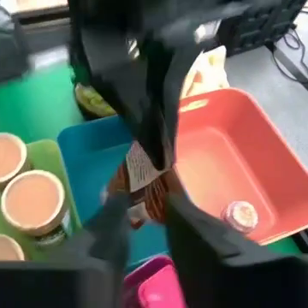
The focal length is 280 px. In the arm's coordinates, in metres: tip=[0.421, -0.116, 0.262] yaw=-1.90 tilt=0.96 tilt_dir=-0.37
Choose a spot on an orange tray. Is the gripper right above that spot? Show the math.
Orange tray: at (254, 162)
Where the gripper would land: (118, 296)
Gap right in the image: about 0.195 m
Gap up in the image: about 0.173 m
Image right, in the arm's axes = (cos(yaw), sin(yaw)) = (cos(-1.90), sin(-1.90)) = (-0.323, -0.946)
Image up, in the arm's axes = (-sin(yaw), cos(yaw)) = (0.946, -0.323)
Move = gap right * image right + gap up * image up = 0.195 * (-0.323, -0.946) + 0.173 * (0.946, -0.323) = (0.101, -0.240) m
Target = tip + move = (0.421, -0.116) + (0.101, -0.240) = (0.522, -0.356) m
Length of the move = sqrt(0.101^2 + (-0.240)^2) = 0.260 m
Lined up (within 0.02 m)? 0.260 >= 0.02, so no
